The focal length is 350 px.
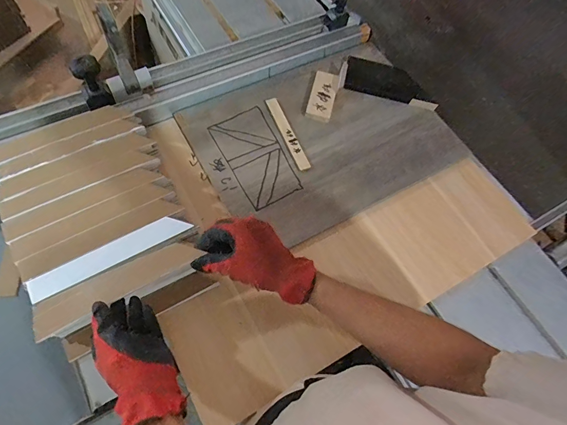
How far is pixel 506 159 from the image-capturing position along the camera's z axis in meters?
1.12

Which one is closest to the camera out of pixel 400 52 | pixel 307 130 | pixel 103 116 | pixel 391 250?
pixel 103 116

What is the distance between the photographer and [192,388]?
1.698 ft

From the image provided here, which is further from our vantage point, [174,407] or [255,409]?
[255,409]

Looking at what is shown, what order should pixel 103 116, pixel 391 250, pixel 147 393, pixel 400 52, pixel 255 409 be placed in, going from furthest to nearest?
pixel 400 52 → pixel 391 250 → pixel 103 116 → pixel 255 409 → pixel 147 393

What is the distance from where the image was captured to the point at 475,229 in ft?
2.32

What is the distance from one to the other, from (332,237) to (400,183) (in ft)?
0.60

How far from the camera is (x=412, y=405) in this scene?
0.29 metres

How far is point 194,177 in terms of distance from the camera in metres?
0.66

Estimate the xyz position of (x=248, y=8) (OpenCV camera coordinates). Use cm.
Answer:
(-9.2, -52.2, 89.6)

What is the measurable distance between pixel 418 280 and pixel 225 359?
35.7 cm

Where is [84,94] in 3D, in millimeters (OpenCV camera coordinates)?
(-357, -212, 605)

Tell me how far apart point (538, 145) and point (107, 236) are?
1.12 metres

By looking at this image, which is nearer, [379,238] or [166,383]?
[166,383]

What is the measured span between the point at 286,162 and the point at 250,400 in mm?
415

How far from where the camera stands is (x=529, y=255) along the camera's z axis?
0.70 metres

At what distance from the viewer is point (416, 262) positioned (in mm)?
657

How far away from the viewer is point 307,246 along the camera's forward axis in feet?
2.09

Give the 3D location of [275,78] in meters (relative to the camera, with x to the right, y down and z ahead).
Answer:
(-0.020, -0.290, 0.765)

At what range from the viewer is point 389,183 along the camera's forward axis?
0.71m

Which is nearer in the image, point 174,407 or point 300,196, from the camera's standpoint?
point 174,407

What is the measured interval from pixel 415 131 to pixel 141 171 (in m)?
0.55

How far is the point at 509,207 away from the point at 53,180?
839 millimetres
